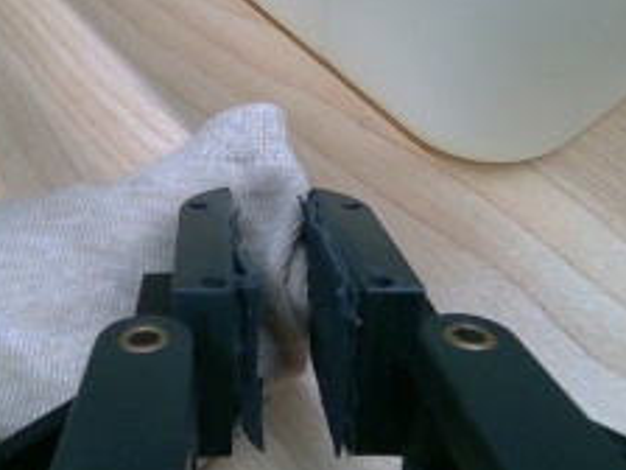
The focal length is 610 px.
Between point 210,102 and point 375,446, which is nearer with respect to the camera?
point 375,446

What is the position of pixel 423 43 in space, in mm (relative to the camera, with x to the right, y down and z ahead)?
(22, -40, 128)

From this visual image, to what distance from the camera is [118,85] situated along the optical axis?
157 millimetres

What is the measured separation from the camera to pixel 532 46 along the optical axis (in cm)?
11.4

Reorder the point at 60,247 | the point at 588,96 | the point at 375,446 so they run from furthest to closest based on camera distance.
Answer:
the point at 588,96 > the point at 60,247 > the point at 375,446

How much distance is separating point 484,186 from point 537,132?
17mm

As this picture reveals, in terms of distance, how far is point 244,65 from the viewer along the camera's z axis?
0.537 ft

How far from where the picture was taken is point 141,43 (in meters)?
0.165

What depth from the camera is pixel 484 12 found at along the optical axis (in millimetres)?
112

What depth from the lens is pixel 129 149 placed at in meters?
0.147

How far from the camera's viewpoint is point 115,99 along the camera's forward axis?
15.5 centimetres

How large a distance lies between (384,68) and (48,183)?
85 mm

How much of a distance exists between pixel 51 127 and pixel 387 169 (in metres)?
0.086

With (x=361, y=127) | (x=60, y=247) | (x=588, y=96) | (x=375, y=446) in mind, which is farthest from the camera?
(x=361, y=127)

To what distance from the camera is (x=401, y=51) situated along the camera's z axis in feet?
0.445

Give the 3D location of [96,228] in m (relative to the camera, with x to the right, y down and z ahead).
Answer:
(-0.038, -0.001, 0.103)

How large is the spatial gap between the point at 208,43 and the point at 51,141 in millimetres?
52

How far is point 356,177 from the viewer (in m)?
0.148

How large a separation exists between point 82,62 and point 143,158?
0.039 metres

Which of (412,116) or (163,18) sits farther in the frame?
(163,18)

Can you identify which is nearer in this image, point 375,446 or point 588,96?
point 375,446

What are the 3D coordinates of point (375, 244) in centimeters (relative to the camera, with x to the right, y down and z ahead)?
(0.8, 0.1, 8.4)

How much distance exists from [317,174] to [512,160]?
0.045 metres
